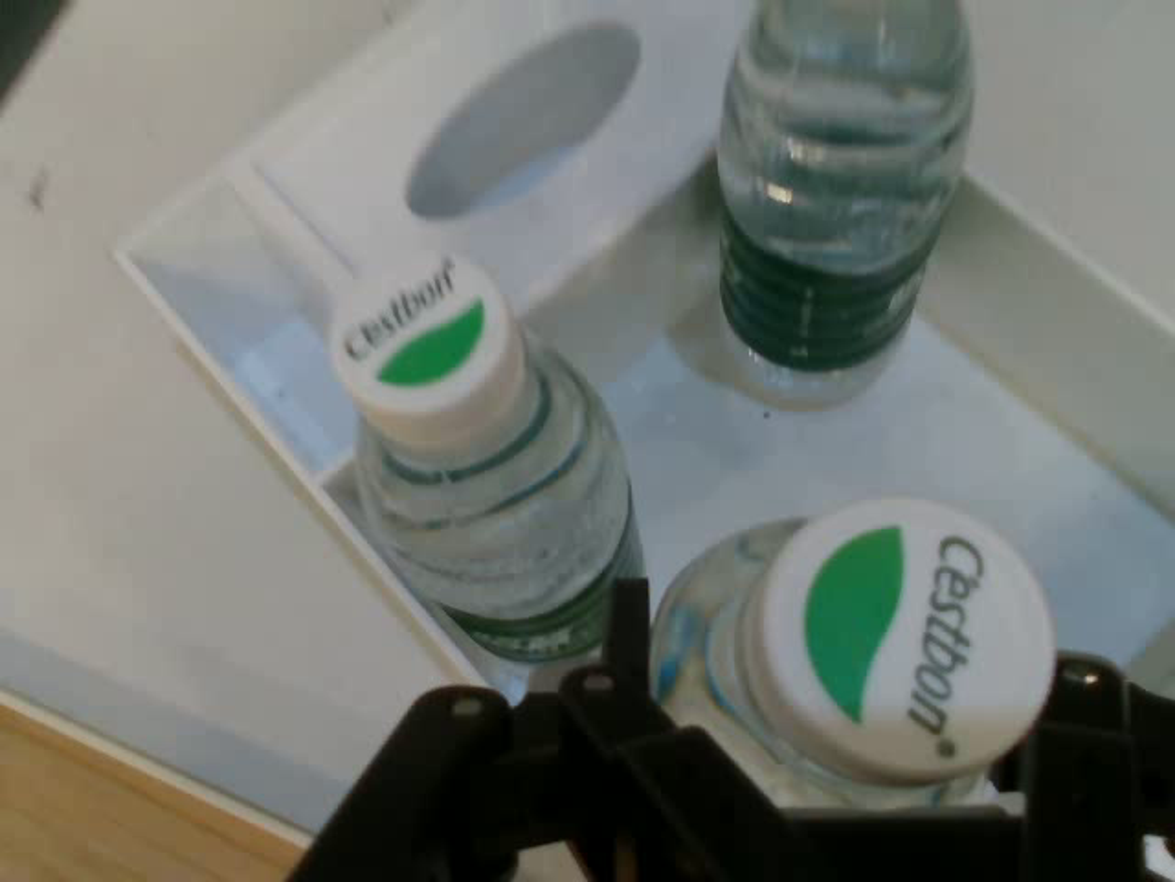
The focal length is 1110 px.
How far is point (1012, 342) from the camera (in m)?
0.359
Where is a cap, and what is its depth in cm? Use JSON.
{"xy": [900, 644], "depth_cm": 13.6}
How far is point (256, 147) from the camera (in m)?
0.345
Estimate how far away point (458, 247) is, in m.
0.330
